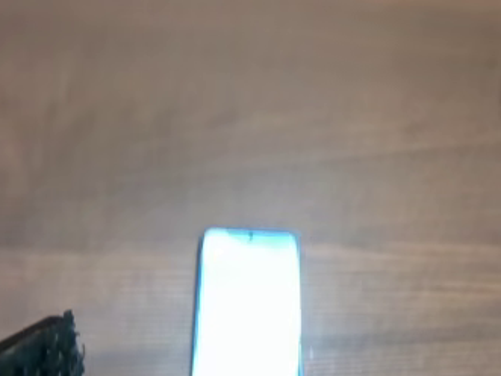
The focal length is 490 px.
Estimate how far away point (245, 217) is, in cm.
39.3
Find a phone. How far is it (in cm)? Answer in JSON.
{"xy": [247, 373], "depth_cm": 34.2}
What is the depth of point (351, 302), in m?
0.388
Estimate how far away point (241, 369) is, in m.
0.342
